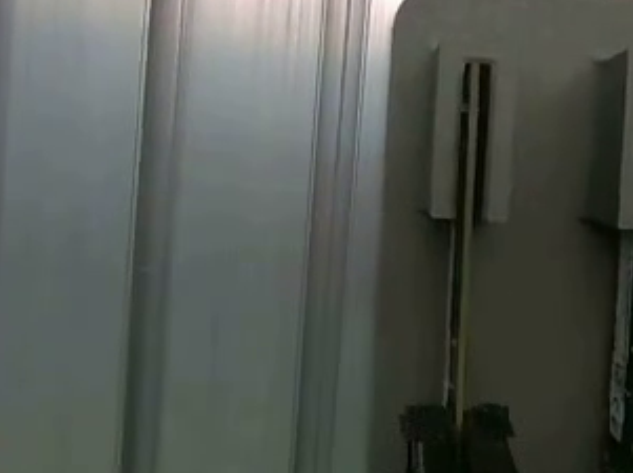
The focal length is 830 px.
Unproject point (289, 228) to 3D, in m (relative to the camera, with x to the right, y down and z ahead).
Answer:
(-0.006, -0.002, 0.191)

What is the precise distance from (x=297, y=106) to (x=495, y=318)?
2.55 inches

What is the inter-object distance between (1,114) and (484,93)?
110 millimetres

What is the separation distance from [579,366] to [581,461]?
2.1 cm

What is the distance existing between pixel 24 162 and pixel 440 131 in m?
0.096

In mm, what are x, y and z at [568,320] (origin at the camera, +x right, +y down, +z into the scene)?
(55, 19, 179)

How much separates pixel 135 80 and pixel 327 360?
77 millimetres

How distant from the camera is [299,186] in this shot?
0.190m

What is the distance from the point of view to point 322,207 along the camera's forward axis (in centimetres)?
19.0

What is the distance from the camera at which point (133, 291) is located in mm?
195

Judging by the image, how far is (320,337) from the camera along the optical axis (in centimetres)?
19.3

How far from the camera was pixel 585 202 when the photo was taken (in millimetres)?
177

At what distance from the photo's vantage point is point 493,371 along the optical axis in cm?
18.2

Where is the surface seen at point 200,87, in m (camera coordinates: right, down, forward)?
(-0.026, -0.034, 0.190)

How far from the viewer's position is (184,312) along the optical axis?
0.195 metres

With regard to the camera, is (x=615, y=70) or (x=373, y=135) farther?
(x=373, y=135)

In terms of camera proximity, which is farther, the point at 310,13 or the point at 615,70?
the point at 310,13

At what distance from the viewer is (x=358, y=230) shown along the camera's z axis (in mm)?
189

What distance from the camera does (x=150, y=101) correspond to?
191 millimetres

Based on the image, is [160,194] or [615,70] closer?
[615,70]

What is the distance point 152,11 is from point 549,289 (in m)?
0.109
